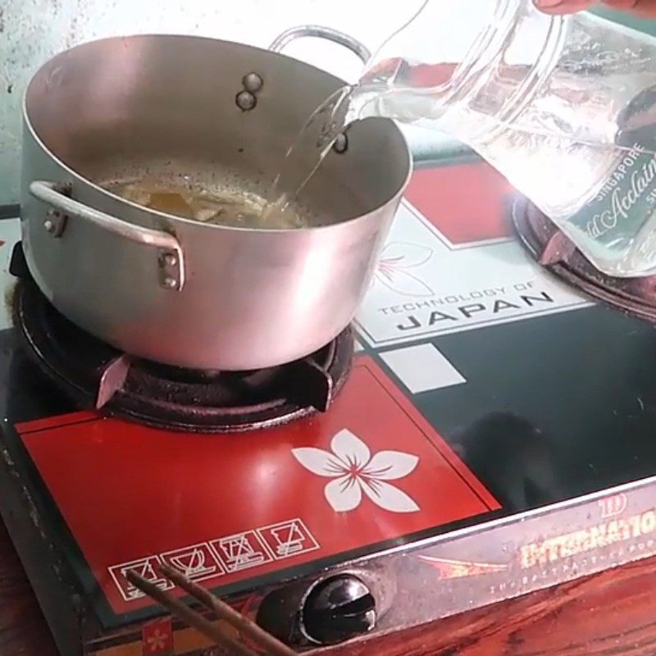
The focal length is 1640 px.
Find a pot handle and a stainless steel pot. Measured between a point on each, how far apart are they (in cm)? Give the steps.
Pot handle: at (113, 226), depth ~ 76.9 cm
Stainless steel pot: at (185, 257), depth ~ 79.1 cm
Difference in the image plane ~ 3.5 cm
Depth difference = 79.1 - 76.9 = 2.2 cm
Total distance = sqrt(difference in the image plane**2 + depth difference**2) = sqrt(3.5**2 + 2.2**2) = 4.1 cm
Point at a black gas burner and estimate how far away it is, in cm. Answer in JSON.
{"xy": [175, 384], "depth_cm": 87.7}
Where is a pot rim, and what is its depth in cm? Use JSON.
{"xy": [189, 220], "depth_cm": 78.4}
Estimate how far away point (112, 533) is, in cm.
78.5
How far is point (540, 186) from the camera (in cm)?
99.2
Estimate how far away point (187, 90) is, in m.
1.003
